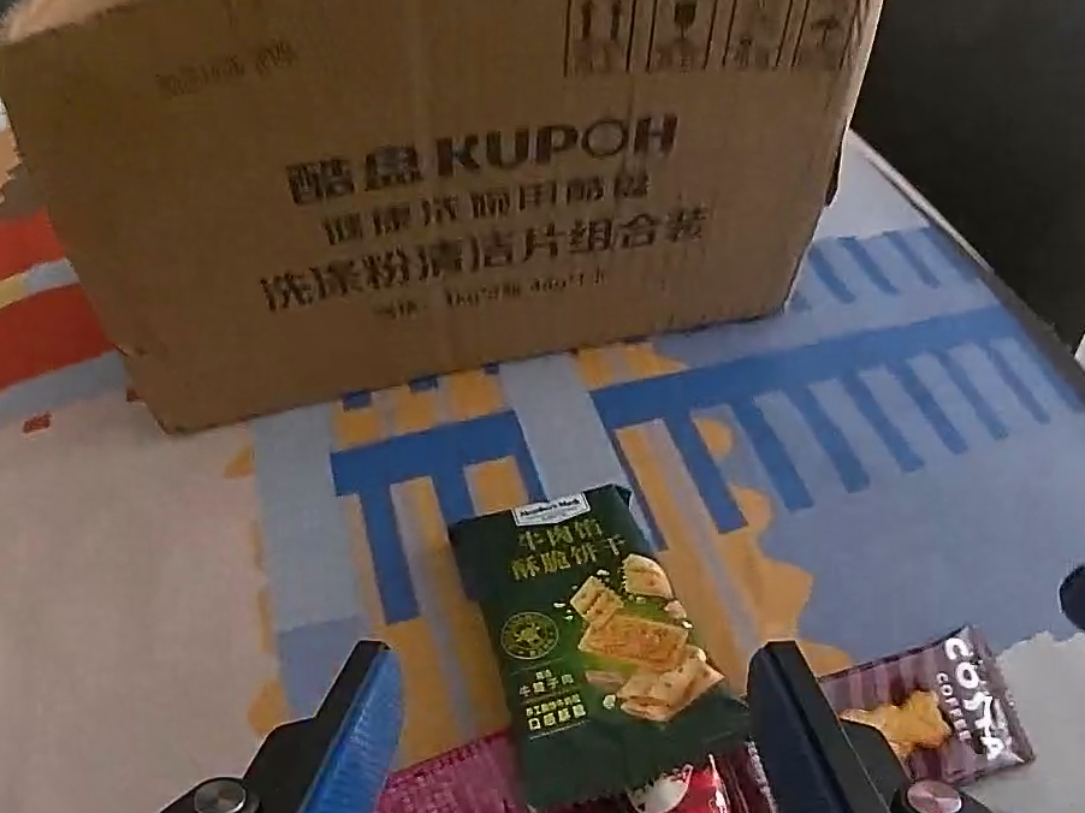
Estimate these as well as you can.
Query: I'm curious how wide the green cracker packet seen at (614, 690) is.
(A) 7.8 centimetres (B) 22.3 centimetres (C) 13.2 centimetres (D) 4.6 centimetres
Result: D
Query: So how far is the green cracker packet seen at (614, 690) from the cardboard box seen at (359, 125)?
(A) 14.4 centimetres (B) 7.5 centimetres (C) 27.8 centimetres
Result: A
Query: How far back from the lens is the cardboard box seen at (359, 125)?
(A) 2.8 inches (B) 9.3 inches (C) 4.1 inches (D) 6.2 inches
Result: D
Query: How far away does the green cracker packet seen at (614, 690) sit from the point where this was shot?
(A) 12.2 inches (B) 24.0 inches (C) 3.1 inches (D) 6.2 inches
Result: D
